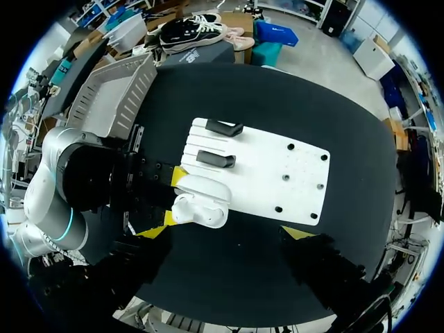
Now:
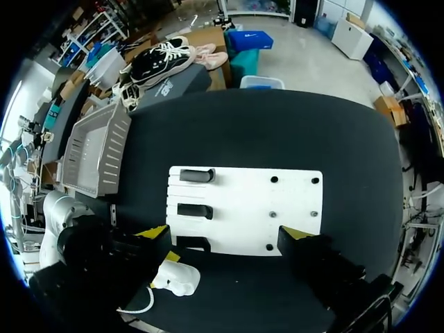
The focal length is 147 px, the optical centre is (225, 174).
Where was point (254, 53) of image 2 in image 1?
[277, 46]
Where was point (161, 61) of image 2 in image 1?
[194, 31]
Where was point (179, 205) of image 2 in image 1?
[200, 151]
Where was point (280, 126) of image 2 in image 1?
[300, 106]
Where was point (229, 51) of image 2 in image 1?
[254, 39]
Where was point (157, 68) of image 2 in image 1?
[188, 36]
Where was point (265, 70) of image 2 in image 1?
[283, 65]
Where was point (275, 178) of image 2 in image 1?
[292, 146]
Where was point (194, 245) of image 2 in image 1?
hidden
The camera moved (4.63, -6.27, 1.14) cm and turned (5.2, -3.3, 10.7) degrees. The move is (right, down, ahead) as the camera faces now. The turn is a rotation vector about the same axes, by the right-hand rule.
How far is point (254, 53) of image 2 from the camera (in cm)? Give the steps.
In image 1: (277, 46)
Lens distortion: too large to triangulate
Estimated depth: about 84.1 cm
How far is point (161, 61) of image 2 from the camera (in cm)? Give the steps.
In image 1: (194, 31)
Lens distortion: too large to triangulate
Estimated depth: about 41.1 cm
